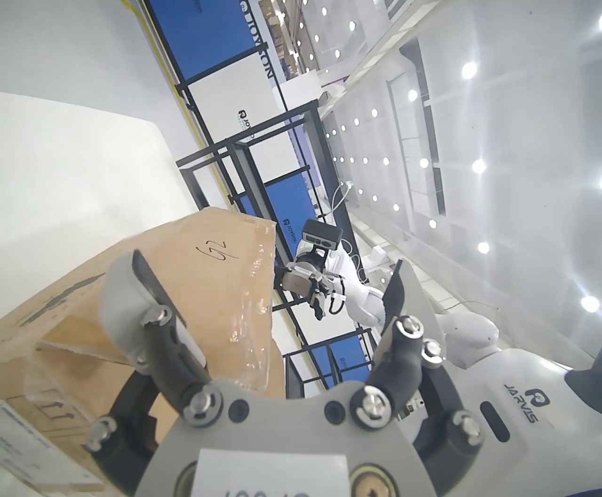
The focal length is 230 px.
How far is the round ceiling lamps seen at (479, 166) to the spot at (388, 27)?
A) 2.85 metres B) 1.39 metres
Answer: A
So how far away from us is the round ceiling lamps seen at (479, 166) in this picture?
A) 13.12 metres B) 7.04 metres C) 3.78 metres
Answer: C
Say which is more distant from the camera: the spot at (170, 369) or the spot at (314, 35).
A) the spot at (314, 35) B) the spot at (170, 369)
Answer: A
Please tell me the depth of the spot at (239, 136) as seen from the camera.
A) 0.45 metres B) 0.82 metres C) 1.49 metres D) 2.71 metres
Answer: B
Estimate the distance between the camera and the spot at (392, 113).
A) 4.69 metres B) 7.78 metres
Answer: A
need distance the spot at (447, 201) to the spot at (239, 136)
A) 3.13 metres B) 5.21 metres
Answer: B
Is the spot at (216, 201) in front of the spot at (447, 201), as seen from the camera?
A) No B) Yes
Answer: B
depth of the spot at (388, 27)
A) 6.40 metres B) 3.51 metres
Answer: B
